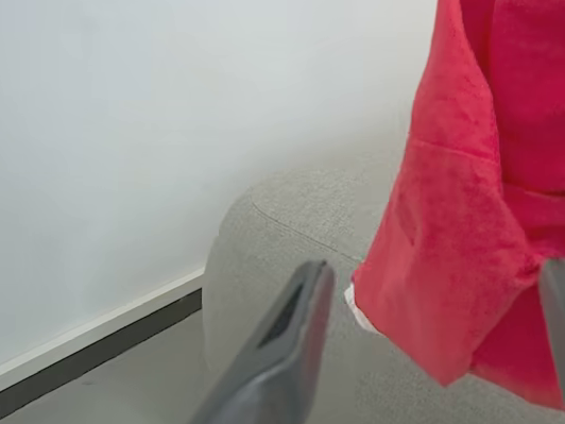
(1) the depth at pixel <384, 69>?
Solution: 99.1 cm.
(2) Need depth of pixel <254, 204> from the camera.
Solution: 53.6 cm.
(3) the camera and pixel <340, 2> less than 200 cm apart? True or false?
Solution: True.
